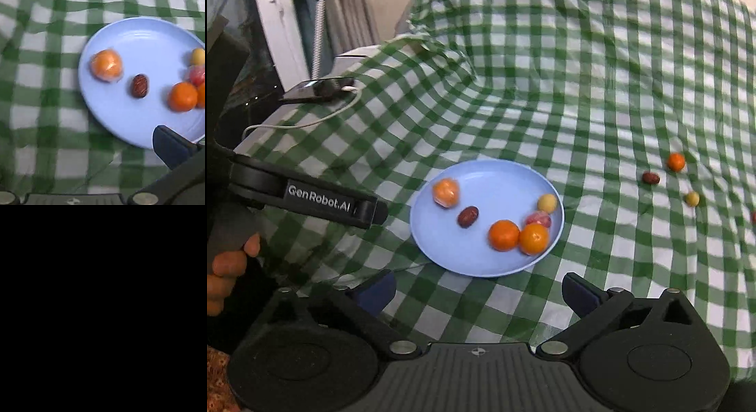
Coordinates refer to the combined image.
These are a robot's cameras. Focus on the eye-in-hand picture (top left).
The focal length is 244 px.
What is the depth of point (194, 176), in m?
0.07
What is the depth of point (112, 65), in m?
0.29
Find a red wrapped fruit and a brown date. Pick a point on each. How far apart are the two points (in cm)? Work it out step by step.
Red wrapped fruit: pixel (199, 76), depth ≈ 29.2 cm
Brown date: pixel (139, 85), depth ≈ 29.1 cm
Offset in the image plane ≈ 8.5 cm
Depth offset = 29.2 - 29.1 = 0.1 cm
Total distance = sqrt(offset in the image plane^2 + depth offset^2) = sqrt(8.5^2 + 0.1^2) = 8.5 cm
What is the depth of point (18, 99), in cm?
28.3
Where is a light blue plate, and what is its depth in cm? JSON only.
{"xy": [135, 36], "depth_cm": 34.7}
